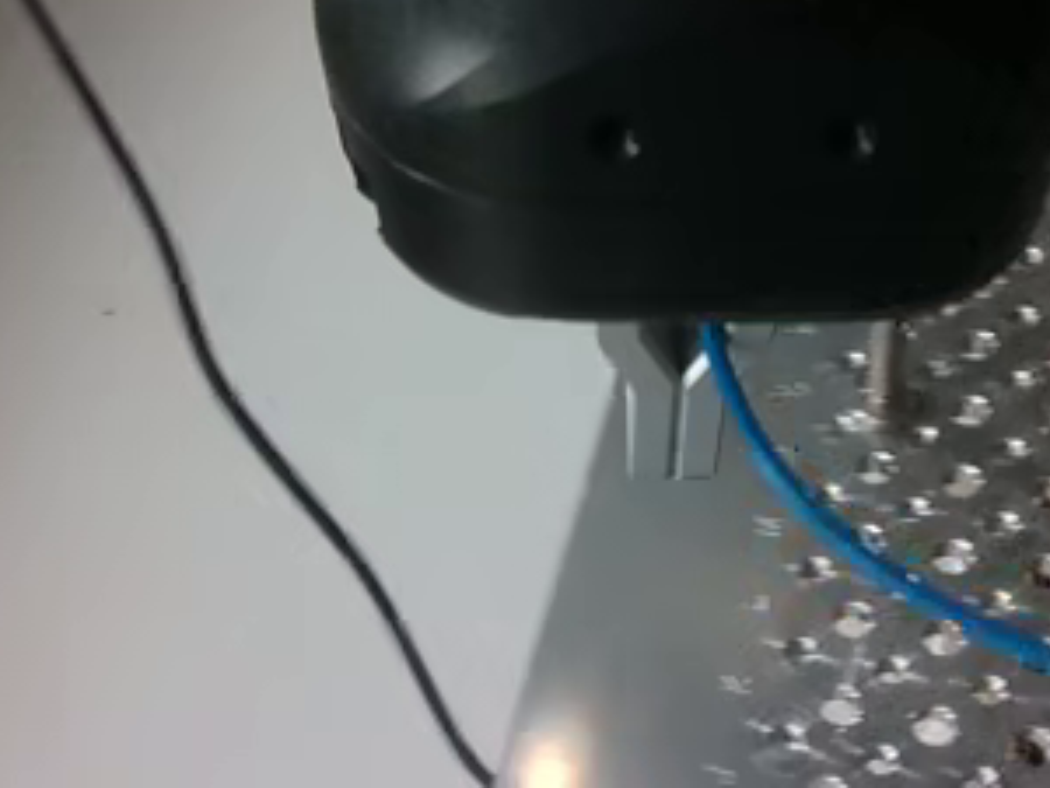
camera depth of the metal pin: 10in
